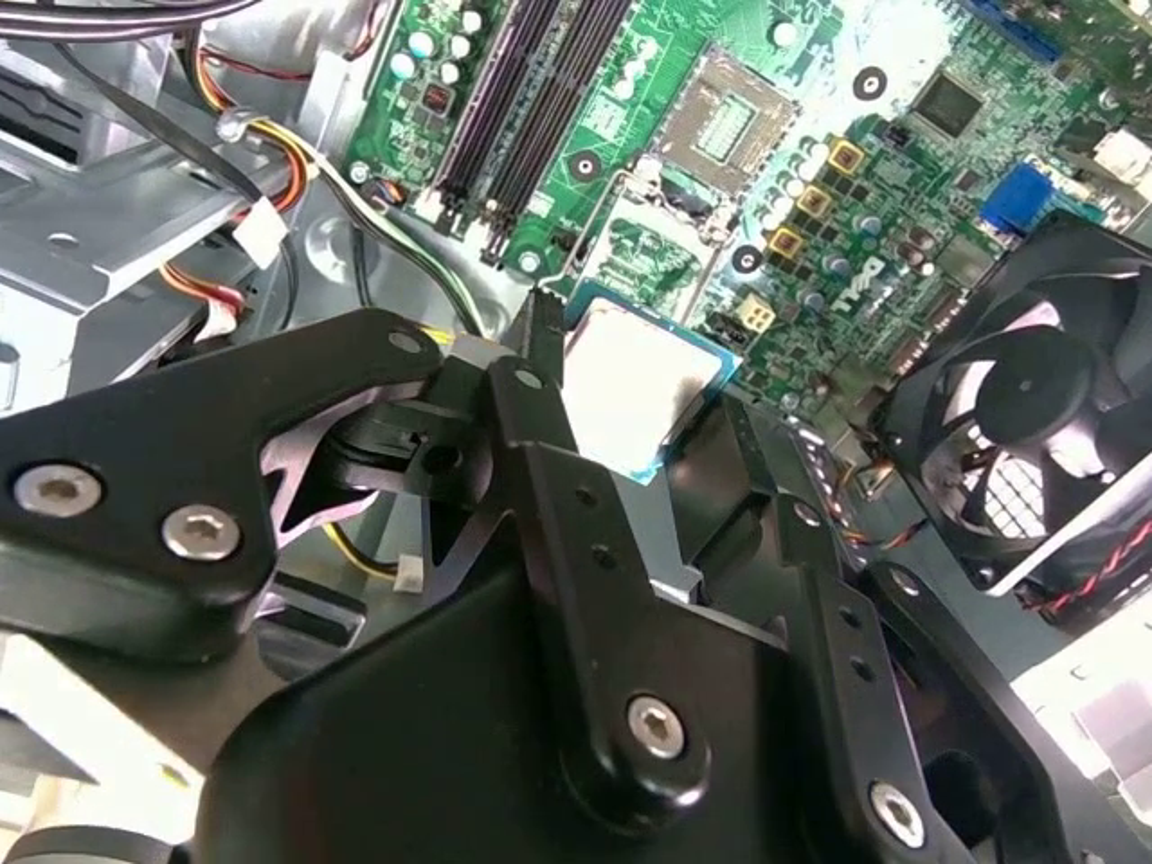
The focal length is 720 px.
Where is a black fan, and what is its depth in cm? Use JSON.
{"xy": [1044, 414], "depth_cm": 19.9}
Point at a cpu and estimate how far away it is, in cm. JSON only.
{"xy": [634, 382], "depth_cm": 15.3}
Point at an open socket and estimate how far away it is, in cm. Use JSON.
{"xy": [720, 121], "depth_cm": 25.8}
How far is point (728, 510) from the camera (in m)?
0.13
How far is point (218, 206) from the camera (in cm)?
20.1
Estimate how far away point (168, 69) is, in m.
0.24
